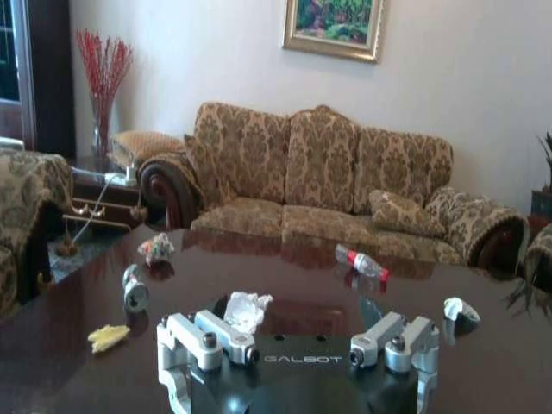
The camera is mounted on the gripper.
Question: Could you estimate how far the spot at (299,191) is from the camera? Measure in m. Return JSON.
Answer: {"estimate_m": 2.151}

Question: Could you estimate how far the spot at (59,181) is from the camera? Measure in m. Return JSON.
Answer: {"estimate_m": 1.207}

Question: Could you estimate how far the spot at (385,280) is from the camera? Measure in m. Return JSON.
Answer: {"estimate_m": 1.005}

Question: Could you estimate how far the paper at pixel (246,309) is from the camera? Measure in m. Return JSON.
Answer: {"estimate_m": 0.689}

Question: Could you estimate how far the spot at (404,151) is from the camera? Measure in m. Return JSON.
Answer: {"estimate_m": 2.153}

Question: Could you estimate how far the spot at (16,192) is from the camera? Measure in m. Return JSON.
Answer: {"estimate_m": 1.074}

